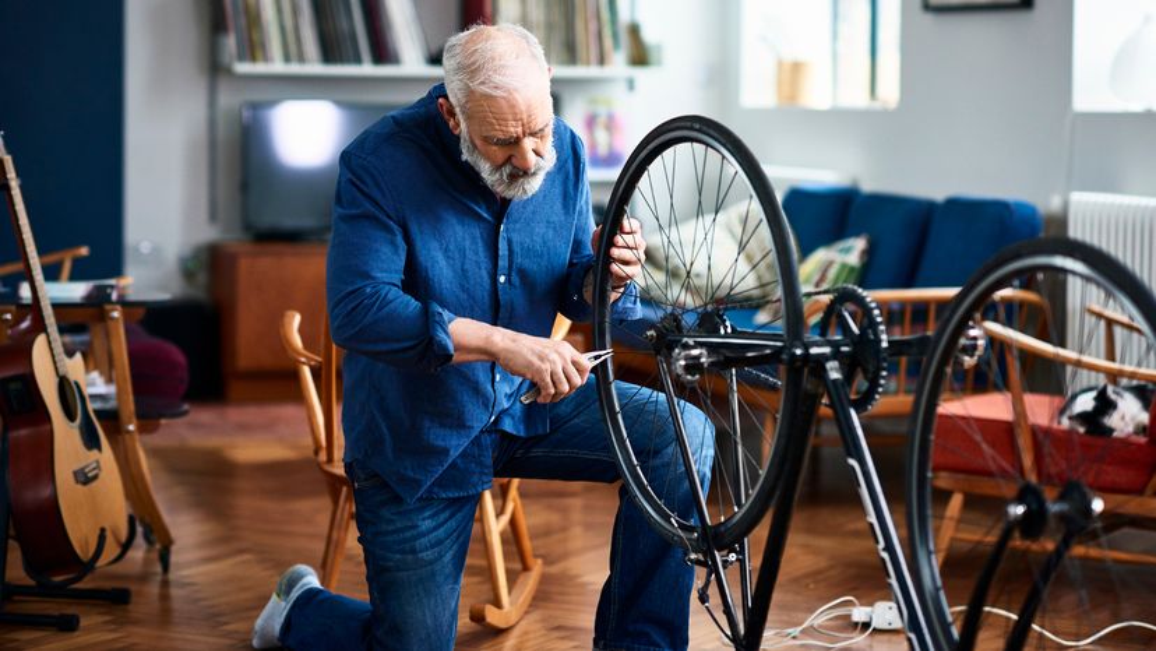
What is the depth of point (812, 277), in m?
5.199
